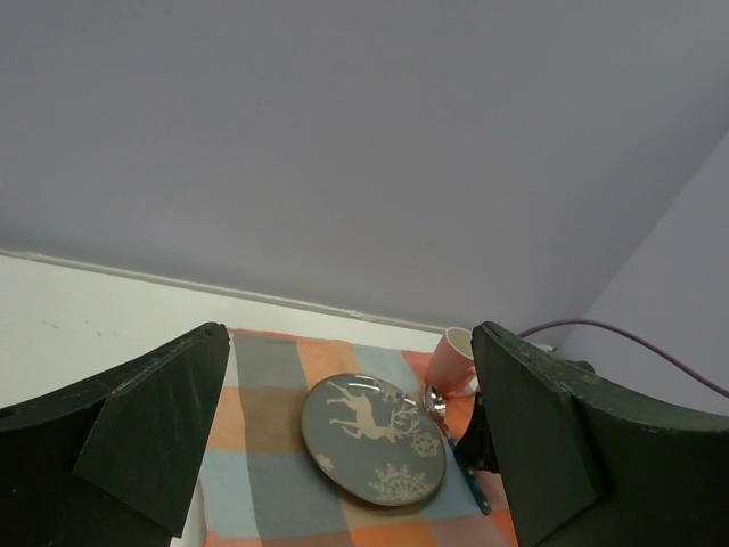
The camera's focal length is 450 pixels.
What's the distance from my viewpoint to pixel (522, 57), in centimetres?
Estimated at 67.1 centimetres.
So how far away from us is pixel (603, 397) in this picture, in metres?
I'd say 0.083 metres.
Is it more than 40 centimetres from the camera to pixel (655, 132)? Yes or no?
Yes.
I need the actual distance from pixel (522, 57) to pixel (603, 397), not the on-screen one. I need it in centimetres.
They're about 71.6 centimetres apart.
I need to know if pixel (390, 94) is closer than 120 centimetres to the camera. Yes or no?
Yes.
